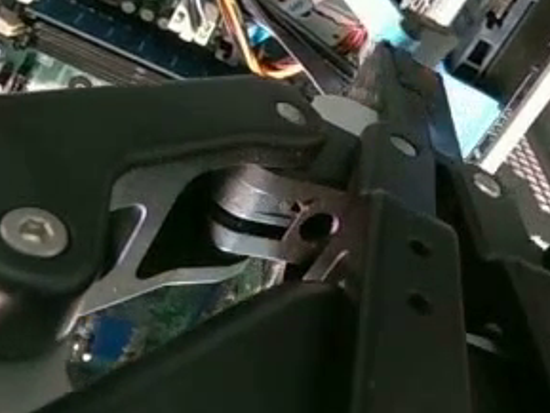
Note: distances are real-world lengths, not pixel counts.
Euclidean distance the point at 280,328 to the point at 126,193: 1.0 inches
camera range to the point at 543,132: 13.2 inches
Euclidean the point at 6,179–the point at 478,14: 6.9 inches
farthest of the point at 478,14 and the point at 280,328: The point at 478,14
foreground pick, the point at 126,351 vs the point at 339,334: The point at 339,334
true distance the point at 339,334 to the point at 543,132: 11.1 inches
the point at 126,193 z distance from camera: 3.7 inches
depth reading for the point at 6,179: 3.1 inches
